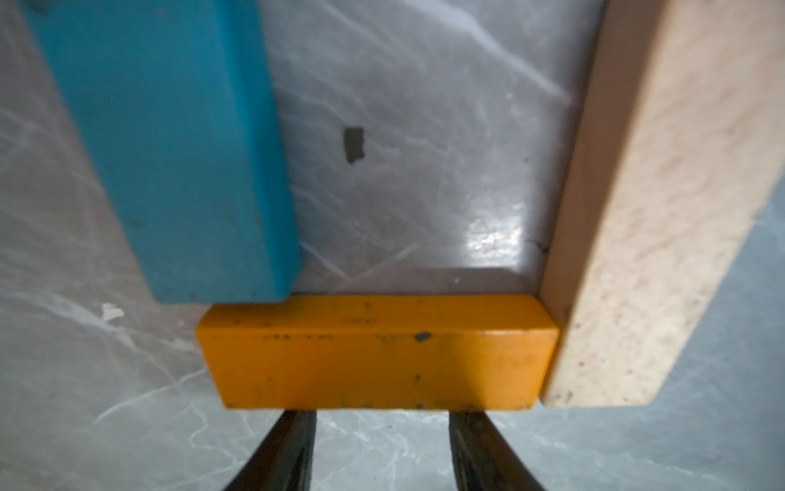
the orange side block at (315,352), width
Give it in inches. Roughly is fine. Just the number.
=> 1
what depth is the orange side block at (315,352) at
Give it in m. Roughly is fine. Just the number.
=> 0.07
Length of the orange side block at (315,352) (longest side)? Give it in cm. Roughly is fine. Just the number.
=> 9
